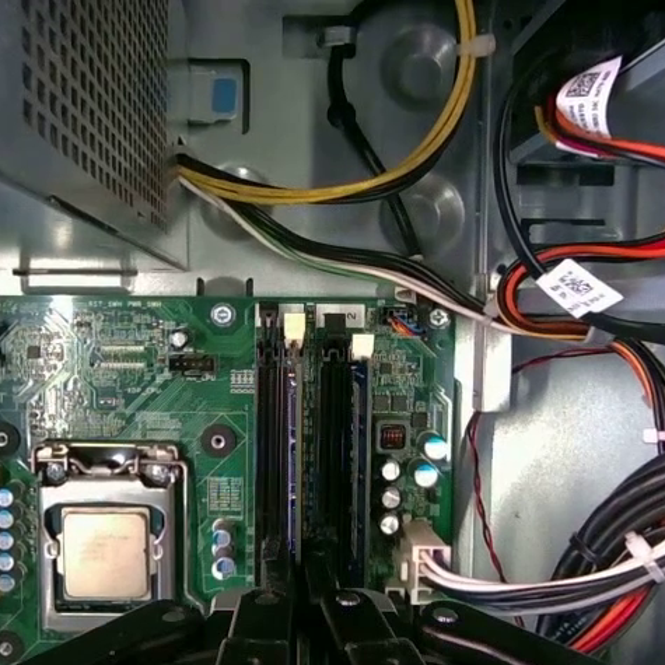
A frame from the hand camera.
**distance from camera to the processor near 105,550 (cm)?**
18.7 centimetres.

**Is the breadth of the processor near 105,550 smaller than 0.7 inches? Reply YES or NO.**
NO.

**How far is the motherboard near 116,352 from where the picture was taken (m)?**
0.190 metres.

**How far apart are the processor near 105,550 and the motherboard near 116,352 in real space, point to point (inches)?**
2.7 inches.

